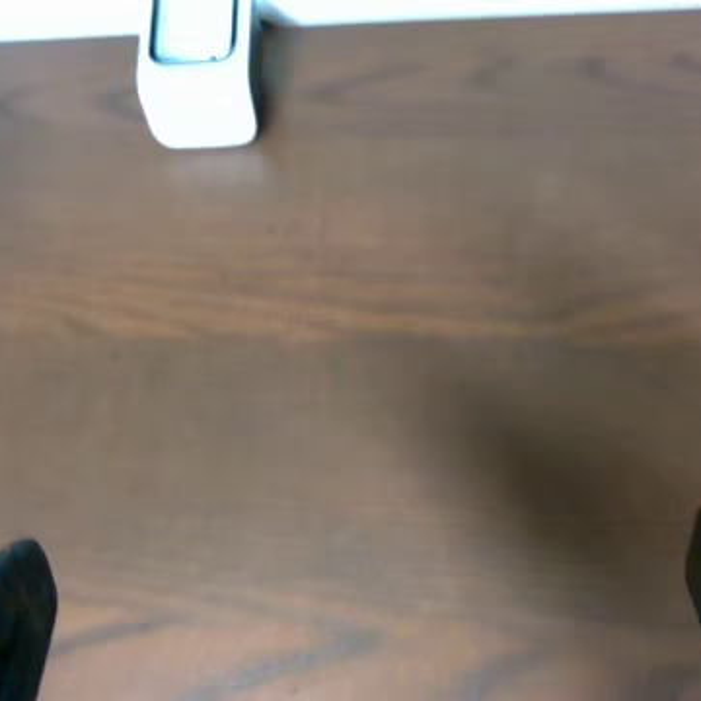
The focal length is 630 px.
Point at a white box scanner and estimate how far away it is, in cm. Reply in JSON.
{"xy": [193, 67], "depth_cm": 47.3}
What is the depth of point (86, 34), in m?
0.629
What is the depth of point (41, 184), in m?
0.526
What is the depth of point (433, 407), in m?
0.388
